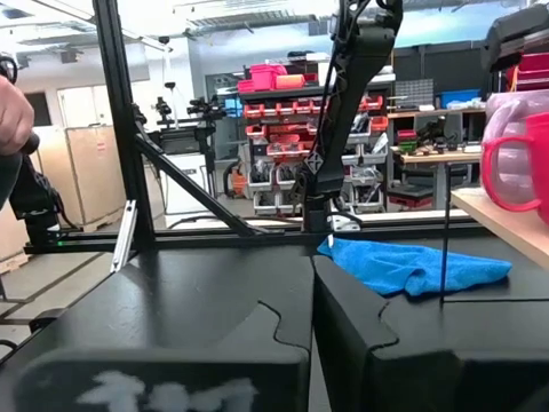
Question: Is distance camera to the spot at pixel (381, 68) smaller than 15 inches?
Answer: No

Question: Find the depth of the spot at pixel (42, 261). Answer in inches.
Answer: 135.9 inches

Question: What is the direct line distance between the spot at pixel (72, 342) and the spot at pixel (325, 353)? Answer in inches.
Answer: 19.2 inches

Question: Is the spot at pixel (475, 333) out past 9.4 inches from the camera?
Answer: Yes

